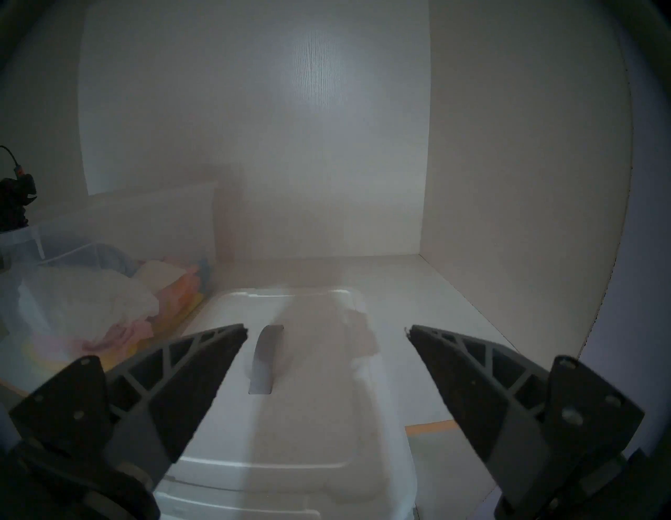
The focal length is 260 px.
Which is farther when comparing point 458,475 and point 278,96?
point 278,96

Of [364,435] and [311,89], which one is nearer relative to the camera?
[364,435]

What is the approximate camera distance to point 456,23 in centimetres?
41.9

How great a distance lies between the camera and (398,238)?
28.69 inches

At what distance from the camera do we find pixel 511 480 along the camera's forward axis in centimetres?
5.0

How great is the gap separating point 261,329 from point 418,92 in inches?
25.55

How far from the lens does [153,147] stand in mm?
602

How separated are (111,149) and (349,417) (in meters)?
0.844

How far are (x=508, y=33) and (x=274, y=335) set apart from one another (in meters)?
0.570

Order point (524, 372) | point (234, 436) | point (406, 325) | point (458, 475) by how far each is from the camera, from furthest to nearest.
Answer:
point (406, 325) → point (234, 436) → point (458, 475) → point (524, 372)

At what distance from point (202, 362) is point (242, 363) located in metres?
0.279

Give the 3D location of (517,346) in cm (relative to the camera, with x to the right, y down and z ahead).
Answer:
(28.0, 13.6, 34.8)

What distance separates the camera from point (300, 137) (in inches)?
24.41

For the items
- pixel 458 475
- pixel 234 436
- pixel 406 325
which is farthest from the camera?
pixel 406 325

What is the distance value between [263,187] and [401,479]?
2.116ft

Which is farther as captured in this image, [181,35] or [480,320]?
[181,35]

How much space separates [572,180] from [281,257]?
650mm

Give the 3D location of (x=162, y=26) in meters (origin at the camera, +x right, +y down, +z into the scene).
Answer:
(-0.429, -0.581, 0.489)

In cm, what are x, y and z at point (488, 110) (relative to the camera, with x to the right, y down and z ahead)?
(26.5, -24.6, 38.5)

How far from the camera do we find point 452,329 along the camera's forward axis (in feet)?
1.332

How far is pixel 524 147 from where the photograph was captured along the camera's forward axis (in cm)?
31.7

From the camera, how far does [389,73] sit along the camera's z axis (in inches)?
22.57

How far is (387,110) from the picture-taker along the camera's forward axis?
1.988 feet
